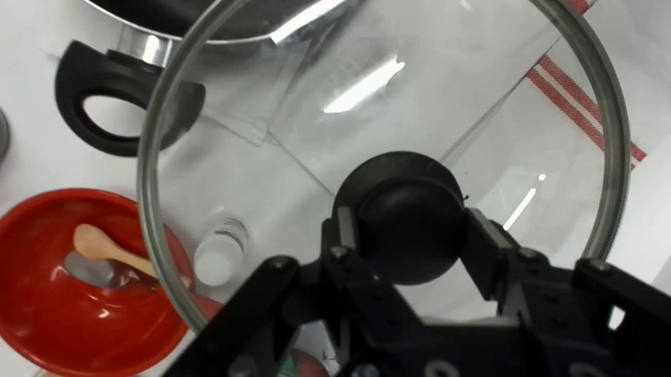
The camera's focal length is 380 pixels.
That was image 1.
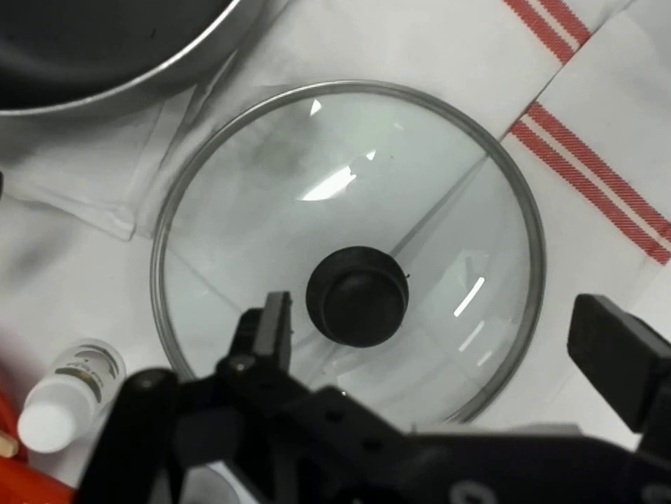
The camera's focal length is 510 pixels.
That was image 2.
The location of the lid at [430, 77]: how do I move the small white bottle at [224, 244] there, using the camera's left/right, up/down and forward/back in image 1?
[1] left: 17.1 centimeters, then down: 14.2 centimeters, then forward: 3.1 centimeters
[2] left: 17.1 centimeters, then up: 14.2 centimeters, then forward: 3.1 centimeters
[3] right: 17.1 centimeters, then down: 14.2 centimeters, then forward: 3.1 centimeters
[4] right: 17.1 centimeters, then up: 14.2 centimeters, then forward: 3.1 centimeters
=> [4] right: 17.1 centimeters, then up: 14.2 centimeters, then forward: 3.1 centimeters
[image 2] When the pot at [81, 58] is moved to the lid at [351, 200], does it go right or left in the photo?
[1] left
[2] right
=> [2] right
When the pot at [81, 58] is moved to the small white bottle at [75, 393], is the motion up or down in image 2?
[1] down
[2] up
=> [1] down
